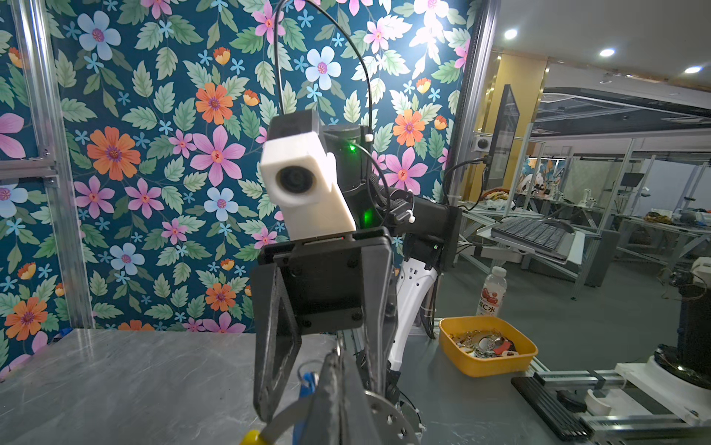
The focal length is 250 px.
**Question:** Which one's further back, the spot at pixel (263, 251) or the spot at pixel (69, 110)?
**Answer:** The spot at pixel (69, 110).

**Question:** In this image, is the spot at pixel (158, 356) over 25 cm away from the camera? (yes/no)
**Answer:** Yes.

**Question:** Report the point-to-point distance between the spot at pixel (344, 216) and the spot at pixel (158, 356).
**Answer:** 68.2 cm.

